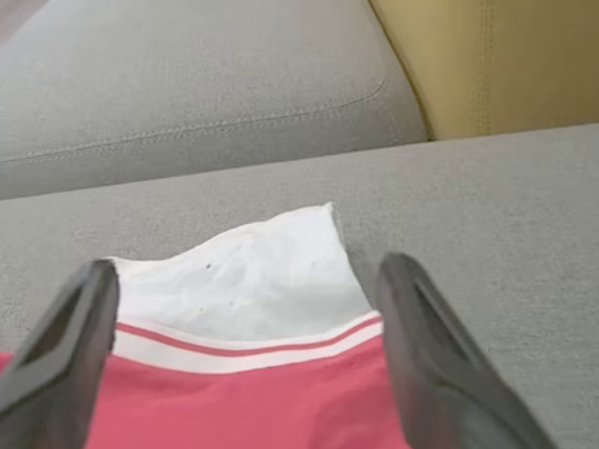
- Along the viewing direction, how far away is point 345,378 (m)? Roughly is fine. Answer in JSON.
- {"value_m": 0.25}
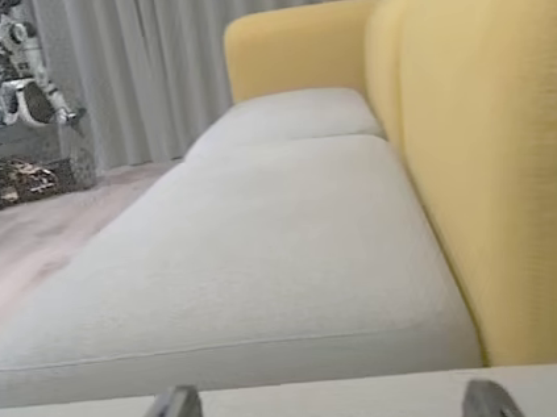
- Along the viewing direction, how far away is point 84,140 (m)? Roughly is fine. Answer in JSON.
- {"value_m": 3.80}
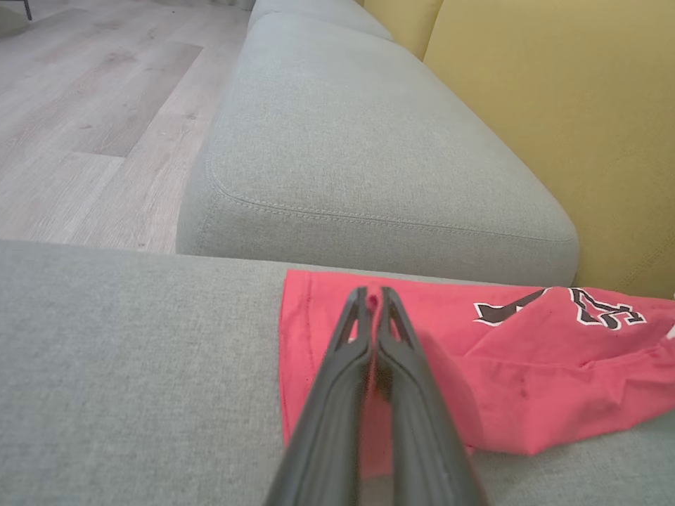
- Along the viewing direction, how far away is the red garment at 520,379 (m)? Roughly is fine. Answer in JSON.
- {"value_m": 0.19}
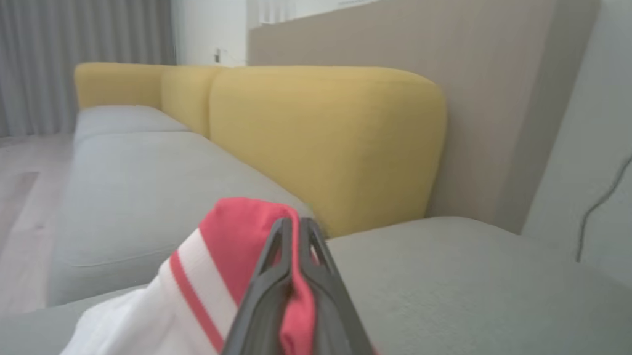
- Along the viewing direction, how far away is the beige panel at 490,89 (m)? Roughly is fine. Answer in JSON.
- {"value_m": 0.76}
